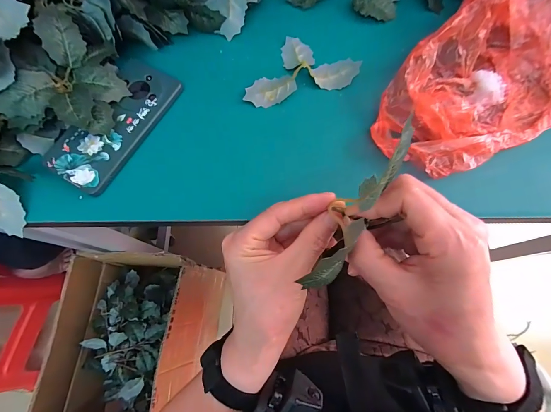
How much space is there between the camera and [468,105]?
1.014ft

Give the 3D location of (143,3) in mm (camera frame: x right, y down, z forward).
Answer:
(-161, -248, 341)

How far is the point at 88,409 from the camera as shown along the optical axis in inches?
31.10

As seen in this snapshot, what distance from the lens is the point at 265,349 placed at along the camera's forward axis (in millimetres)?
193

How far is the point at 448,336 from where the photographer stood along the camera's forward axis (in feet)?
0.513

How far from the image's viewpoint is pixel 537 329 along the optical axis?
36.76 inches

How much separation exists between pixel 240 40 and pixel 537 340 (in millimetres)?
1291

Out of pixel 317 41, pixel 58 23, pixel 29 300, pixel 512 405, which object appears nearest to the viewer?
pixel 512 405

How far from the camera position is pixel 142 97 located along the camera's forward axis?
322 mm

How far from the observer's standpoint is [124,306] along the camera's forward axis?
0.729 m

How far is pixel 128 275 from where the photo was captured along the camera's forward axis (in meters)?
0.849

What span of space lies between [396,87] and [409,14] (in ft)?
0.457

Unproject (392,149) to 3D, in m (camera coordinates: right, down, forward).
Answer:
(0.121, -0.059, 0.290)

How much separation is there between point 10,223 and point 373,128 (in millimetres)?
400

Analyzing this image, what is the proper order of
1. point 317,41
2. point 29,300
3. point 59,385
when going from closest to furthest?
point 317,41 → point 59,385 → point 29,300

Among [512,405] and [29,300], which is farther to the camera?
[29,300]

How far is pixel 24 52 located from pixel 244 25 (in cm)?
24.6

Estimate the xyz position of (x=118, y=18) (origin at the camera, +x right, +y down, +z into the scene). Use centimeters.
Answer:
(-18.1, -21.6, 32.1)

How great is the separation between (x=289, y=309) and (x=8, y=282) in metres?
1.003

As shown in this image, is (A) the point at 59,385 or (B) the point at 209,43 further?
(A) the point at 59,385

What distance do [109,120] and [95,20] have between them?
124 mm

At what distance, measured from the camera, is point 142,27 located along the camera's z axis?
0.327m

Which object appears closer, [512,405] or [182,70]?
[512,405]
